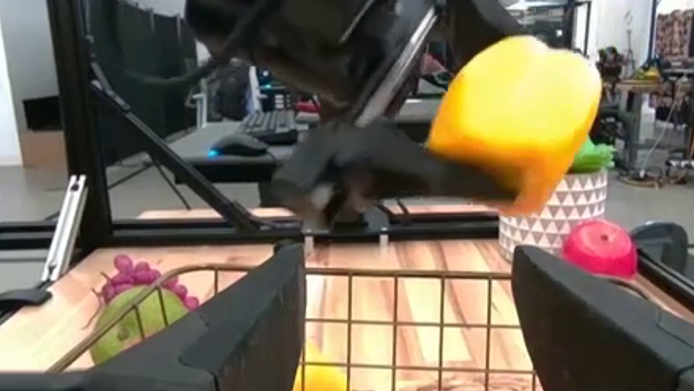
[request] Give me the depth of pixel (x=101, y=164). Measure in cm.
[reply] 72.6 centimeters
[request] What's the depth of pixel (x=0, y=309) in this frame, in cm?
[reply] 56.8 centimeters
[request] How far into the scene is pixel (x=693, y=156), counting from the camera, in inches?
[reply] 172.1 inches
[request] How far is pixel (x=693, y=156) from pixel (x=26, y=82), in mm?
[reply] 6078 millimeters
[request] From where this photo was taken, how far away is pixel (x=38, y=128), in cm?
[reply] 478.8 centimeters
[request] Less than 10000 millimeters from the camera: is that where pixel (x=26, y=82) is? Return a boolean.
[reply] true
